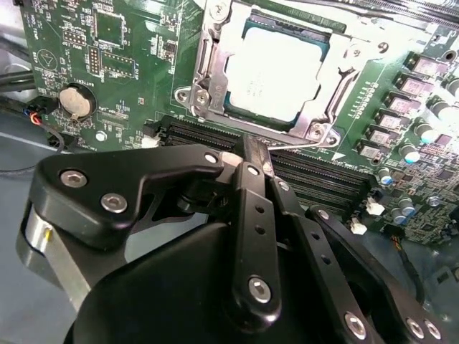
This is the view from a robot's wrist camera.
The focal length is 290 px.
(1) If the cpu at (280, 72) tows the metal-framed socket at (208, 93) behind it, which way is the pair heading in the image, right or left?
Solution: Right
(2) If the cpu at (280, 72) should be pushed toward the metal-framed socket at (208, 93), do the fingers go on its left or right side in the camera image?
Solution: Right
